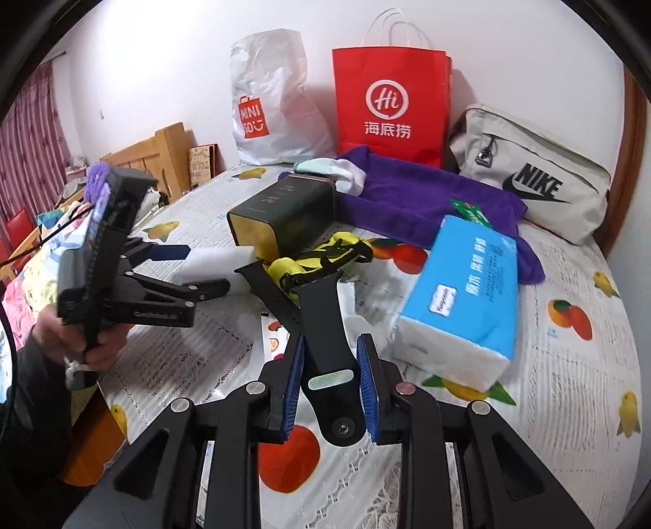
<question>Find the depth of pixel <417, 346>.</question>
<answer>16.7 cm.</answer>
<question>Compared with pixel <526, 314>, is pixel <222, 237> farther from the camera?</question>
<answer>Yep.</answer>
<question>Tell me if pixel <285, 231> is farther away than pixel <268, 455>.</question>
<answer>Yep.</answer>
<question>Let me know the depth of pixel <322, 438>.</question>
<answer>14.9 cm.</answer>
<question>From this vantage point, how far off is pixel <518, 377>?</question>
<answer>16.2 cm.</answer>
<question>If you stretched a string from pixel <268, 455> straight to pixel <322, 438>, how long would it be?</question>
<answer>4.1 cm.</answer>
